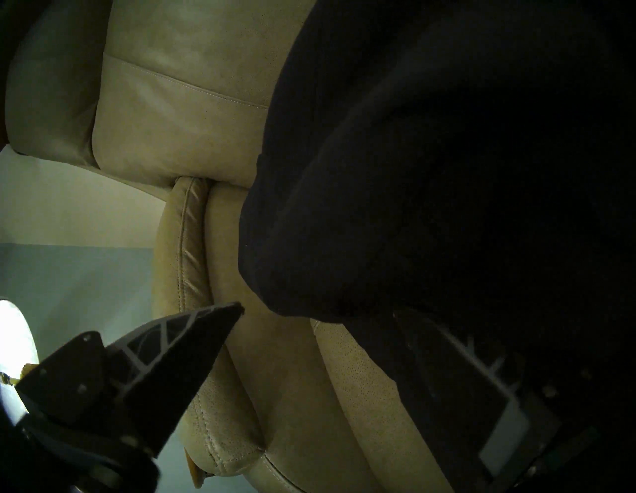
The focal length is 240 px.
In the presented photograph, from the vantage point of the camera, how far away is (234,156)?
387mm

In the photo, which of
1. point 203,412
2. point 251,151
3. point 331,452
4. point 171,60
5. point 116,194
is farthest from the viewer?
point 116,194

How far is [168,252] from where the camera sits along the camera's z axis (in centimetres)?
29.8

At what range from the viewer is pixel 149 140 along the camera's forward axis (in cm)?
35.4

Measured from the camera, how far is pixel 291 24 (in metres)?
0.266

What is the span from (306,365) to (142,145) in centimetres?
41.7

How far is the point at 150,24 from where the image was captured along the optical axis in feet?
0.798

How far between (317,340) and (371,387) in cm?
8.9

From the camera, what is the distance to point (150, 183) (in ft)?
1.537

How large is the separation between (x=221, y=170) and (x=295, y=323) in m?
0.291

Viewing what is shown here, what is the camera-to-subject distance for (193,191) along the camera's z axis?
392 millimetres

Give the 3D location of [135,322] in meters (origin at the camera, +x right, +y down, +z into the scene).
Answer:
(-0.782, 0.353, 0.952)

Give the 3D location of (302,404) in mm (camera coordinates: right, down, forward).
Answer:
(-11, 157, 220)

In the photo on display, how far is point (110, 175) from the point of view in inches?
18.67

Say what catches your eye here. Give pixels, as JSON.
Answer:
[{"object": "jacket", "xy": [447, 155]}]

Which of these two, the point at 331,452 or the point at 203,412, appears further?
the point at 331,452

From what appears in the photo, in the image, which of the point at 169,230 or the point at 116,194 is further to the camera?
the point at 116,194

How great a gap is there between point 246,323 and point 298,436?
125 mm
